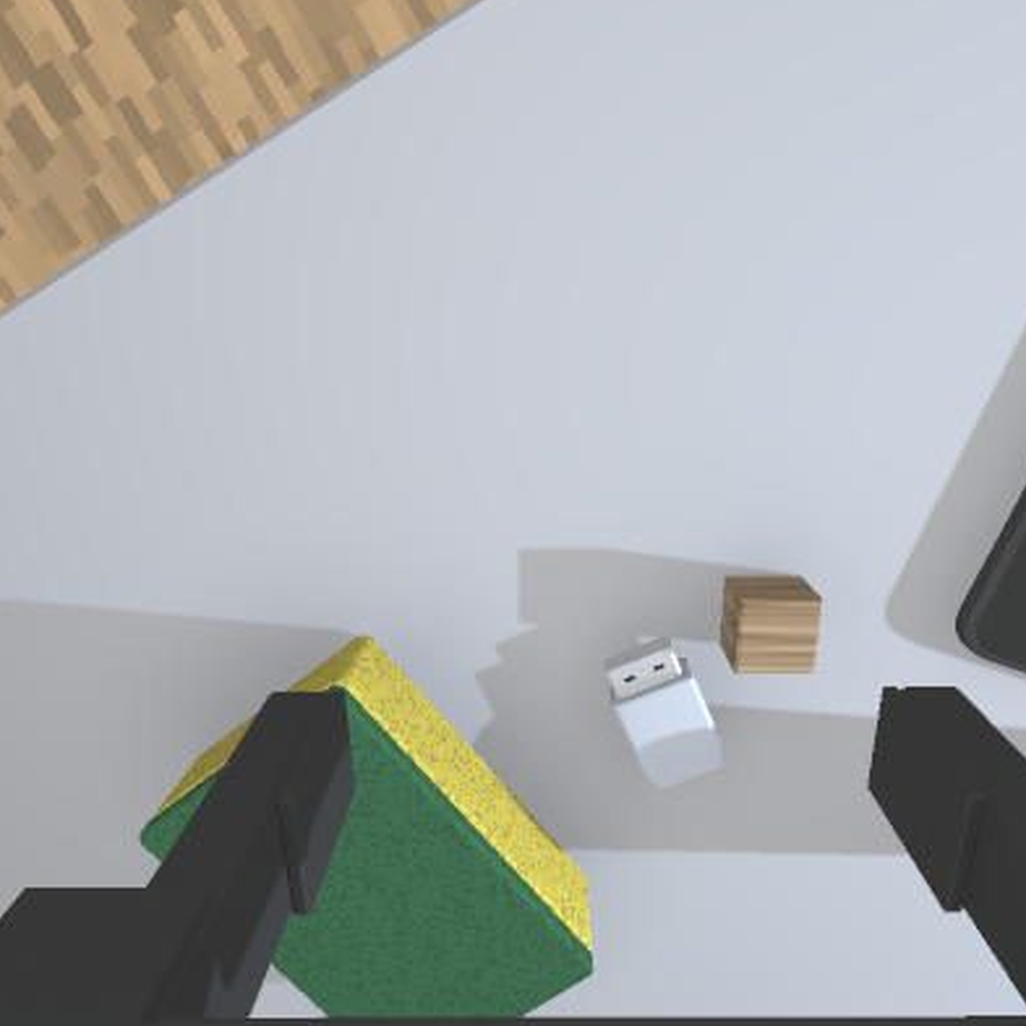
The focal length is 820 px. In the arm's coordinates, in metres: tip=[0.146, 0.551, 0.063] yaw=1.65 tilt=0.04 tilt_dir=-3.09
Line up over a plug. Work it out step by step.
Plug: pixel (664, 714)
Going straight down, the gripper lands at: (587, 582)
Gap right in the picture ≈ 0.019 m
Gap up in the picture ≈ -0.031 m
Picture right, in the arm's axes = (cos(yaw), sin(yaw)) = (cos(1.65), sin(1.65)) = (-0.079, 0.997)
Picture up, in the arm's axes = (-sin(yaw), cos(yaw)) = (-0.997, -0.079)
Move = gap right × picture right + gap up × picture up = 0.019 × (-0.079, 0.997) + (-0.031) × (-0.997, -0.079) = (0.029, 0.021) m
New position = tip + move = (0.146, 0.551) + (0.029, 0.021) = (0.175, 0.572) m
Length of the move = √(0.029² + 0.021²) = 0.036 m
Lined up already (within 0.02 m)? 0.036 ≥ 0.02, so no
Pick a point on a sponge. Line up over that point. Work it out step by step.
Sponge: pixel (419, 868)
Going straight down, the gripper lands at: (587, 582)
Gap right in the picture ≈ -0.042 m
Gap up in the picture ≈ -0.059 m
Picture right, in the arm's axes = (cos(yaw), sin(yaw)) = (cos(1.65), sin(1.65)) = (-0.079, 0.997)
Picture up, in the arm's axes = (-sin(yaw), cos(yaw)) = (-0.997, -0.079)
Move = gap right × picture right + gap up × picture up = -0.042 × (-0.079, 0.997) + (-0.059) × (-0.997, -0.079) = (0.062, -0.037) m
New position = tip + move = (0.146, 0.551) + (0.062, -0.037) = (0.208, 0.514) m
Length of the move = √(0.062² + (-0.037)²) = 0.072 m
Lined up already (within 0.02 m)? 0.072 ≥ 0.02, so no
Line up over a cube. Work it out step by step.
Cube: pixel (771, 625)
Going straight down, the gripper lands at: (587, 582)
Gap right in the picture ≈ 0.043 m
Gap up in the picture ≈ -0.004 m
Picture right, in the arm's axes = (cos(yaw), sin(yaw)) = (cos(1.65), sin(1.65)) = (-0.079, 0.997)
Picture up, in the arm's axes = (-sin(yaw), cos(yaw)) = (-0.997, -0.079)
Move = gap right × picture right + gap up × picture up = 0.043 × (-0.079, 0.997) + (-0.004) × (-0.997, -0.079) = (0.001, 0.043) m
New position = tip + move = (0.146, 0.551) + (0.001, 0.043) = (0.147, 0.594) m
Length of the move = √(0.001² + 0.043²) = 0.043 m
Lined up already (within 0.02 m)? 0.043 ≥ 0.02, so no
